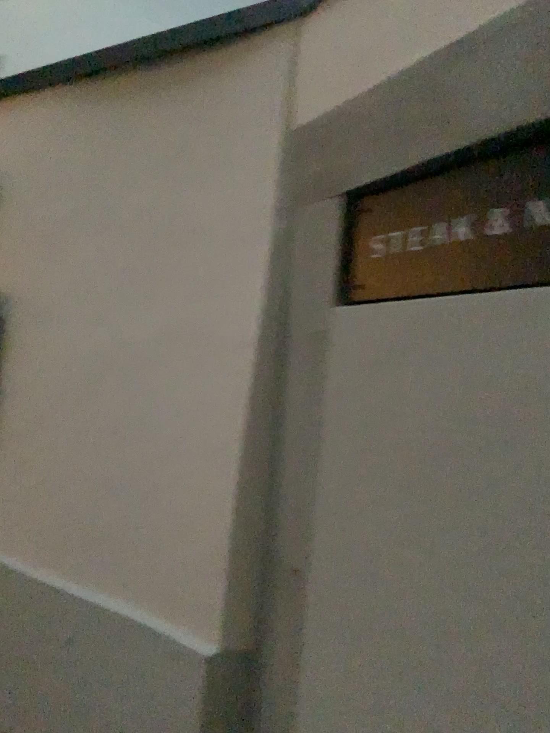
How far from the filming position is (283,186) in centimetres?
178

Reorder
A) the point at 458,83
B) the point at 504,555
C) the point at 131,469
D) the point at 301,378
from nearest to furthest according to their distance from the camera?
1. the point at 504,555
2. the point at 458,83
3. the point at 301,378
4. the point at 131,469

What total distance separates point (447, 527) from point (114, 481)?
47.6 inches

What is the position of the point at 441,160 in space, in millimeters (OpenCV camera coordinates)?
(356, -421, 1304)

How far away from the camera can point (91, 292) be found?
222 centimetres

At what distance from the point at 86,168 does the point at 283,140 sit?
91 cm

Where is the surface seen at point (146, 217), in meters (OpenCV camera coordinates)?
(-0.44, -0.49, 2.13)

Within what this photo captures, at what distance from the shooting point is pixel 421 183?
1.41 meters

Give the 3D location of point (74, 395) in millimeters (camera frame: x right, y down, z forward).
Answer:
(-712, 131, 2191)

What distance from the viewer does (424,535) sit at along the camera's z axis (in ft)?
4.00

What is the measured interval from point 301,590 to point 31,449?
1236 mm

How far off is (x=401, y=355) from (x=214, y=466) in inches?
27.7

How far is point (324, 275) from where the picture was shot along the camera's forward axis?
163cm

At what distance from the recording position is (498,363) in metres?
1.10

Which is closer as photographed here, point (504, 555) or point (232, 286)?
point (504, 555)

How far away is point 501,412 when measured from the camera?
1.08 meters

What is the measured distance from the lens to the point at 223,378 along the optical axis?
5.93 ft

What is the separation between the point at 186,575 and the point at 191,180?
4.08 feet

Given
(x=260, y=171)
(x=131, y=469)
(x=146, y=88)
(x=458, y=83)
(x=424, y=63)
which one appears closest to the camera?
(x=458, y=83)

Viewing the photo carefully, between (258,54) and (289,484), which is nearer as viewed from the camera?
(289,484)

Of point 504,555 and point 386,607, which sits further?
point 386,607

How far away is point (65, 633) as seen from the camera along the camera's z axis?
6.66 feet

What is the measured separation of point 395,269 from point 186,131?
1.03 meters
